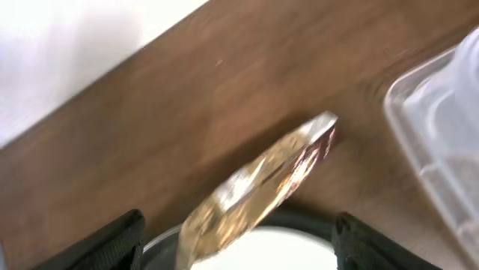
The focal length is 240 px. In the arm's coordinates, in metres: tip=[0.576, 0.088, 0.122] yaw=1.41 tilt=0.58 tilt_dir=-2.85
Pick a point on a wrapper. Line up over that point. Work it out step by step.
Wrapper: pixel (261, 180)
Spot straight below the gripper: (271, 191)
Offset right in the picture ≈ -0.008 m
Offset up in the picture ≈ 0.009 m
Picture right, in the arm's axes = (cos(yaw), sin(yaw)) = (cos(1.41), sin(1.41)) = (0.160, 0.987)
Picture up, in the arm's axes = (-sin(yaw), cos(yaw)) = (-0.987, 0.160)
Move = offset right × picture right + offset up × picture up = -0.008 × (0.160, 0.987) + 0.009 × (-0.987, 0.160) = (-0.010, -0.006) m
New position = tip + move = (0.576, 0.088) + (-0.010, -0.006) = (0.566, 0.082) m
Length of the move = √((-0.010)² + (-0.006)²) = 0.012 m
Already lined up (within 0.02 m)? 0.012 < 0.02, so yes
